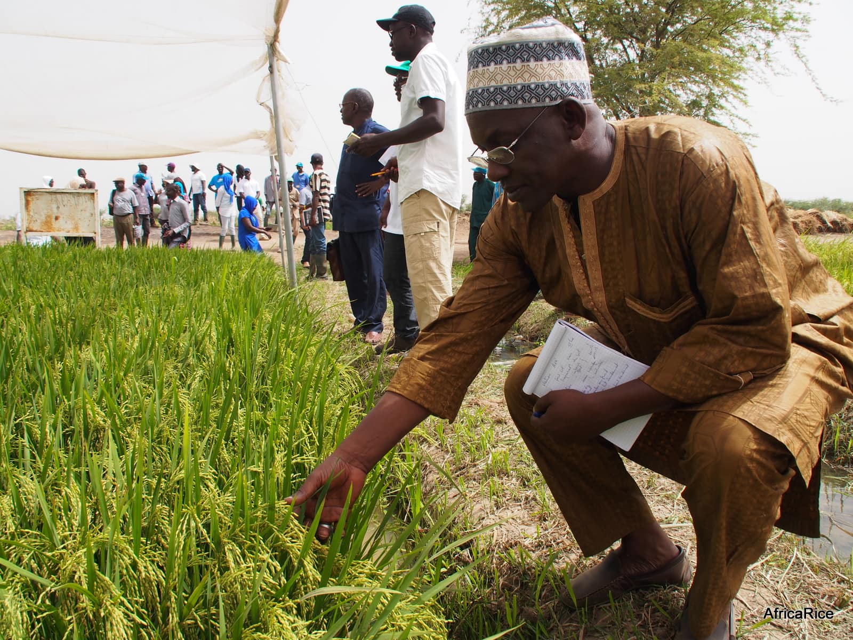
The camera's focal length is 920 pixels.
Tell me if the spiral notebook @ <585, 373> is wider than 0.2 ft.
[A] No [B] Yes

B

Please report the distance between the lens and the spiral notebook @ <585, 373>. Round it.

5 ft

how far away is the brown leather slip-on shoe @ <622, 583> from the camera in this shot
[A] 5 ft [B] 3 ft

A

